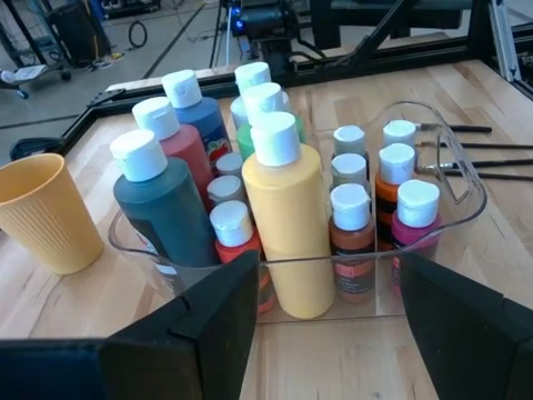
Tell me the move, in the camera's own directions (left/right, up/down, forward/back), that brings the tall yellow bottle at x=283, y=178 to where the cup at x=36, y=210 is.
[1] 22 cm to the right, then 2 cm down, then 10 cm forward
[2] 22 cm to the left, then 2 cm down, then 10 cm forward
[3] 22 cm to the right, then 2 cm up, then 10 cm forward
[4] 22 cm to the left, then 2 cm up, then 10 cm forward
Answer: [2]
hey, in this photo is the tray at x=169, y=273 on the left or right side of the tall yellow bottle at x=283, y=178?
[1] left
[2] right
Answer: [1]
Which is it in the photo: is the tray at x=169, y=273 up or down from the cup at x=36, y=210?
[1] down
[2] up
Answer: [1]
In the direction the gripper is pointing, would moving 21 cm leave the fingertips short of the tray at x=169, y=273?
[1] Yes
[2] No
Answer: [2]
